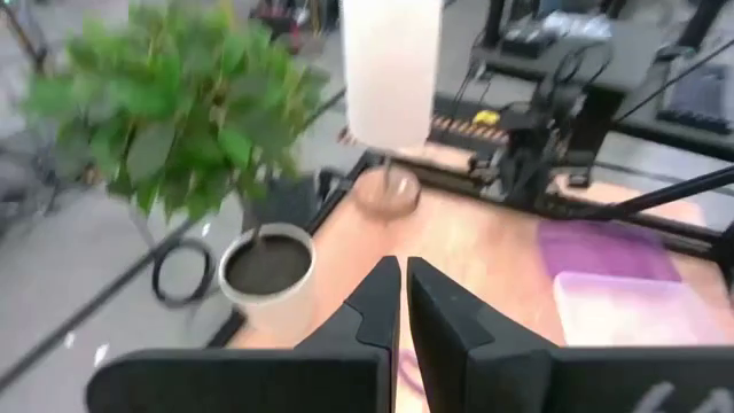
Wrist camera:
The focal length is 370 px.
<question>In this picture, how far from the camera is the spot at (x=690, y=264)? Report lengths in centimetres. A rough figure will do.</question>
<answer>68 cm</answer>
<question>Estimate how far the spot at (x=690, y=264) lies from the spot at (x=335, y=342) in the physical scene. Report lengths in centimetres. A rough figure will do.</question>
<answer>87 cm</answer>
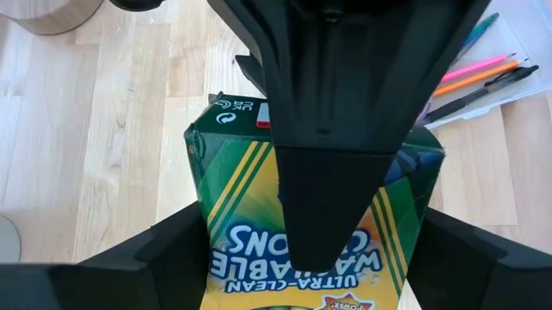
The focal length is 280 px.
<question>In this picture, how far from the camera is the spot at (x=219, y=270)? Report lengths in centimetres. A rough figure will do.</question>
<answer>8 cm</answer>
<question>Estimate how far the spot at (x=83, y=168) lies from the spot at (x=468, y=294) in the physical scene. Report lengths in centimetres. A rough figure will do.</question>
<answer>38 cm</answer>
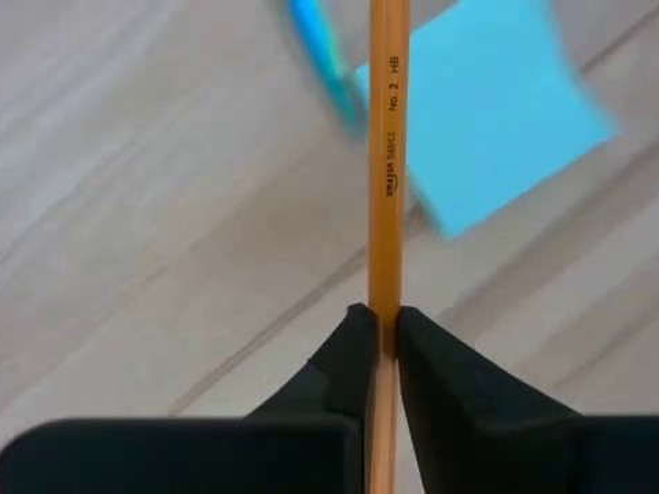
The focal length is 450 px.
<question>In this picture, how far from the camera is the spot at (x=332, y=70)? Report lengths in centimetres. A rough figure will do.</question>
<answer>17 cm</answer>
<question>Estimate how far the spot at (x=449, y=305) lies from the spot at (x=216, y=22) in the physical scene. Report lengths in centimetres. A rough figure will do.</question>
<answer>15 cm</answer>
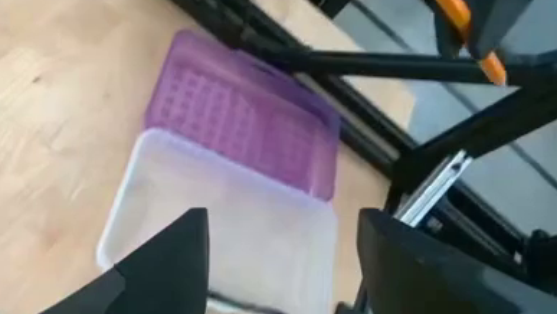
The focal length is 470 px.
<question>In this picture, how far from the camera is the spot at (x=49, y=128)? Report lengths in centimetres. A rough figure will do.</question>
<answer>40 cm</answer>
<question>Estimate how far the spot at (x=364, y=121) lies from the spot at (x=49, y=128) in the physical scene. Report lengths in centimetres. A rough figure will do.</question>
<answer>39 cm</answer>
